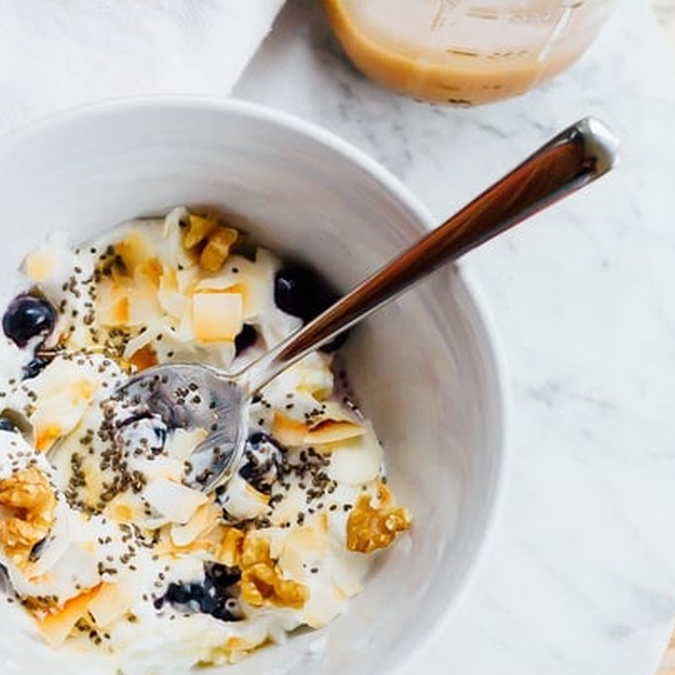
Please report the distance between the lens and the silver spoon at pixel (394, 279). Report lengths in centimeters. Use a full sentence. The silver spoon at pixel (394, 279) sits 42.3 centimeters from the camera.
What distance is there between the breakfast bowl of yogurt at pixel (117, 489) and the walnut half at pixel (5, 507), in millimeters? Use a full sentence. The real-world distance between the breakfast bowl of yogurt at pixel (117, 489) and the walnut half at pixel (5, 507) is approximately 29 millimeters.
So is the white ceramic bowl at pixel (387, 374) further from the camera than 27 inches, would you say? No
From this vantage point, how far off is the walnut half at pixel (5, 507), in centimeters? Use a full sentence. Measured from the camera, the walnut half at pixel (5, 507) is 44.5 centimeters away.
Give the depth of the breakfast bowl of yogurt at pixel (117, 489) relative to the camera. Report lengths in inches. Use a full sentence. Measured from the camera, the breakfast bowl of yogurt at pixel (117, 489) is 18.1 inches away.
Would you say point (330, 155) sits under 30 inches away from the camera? Yes
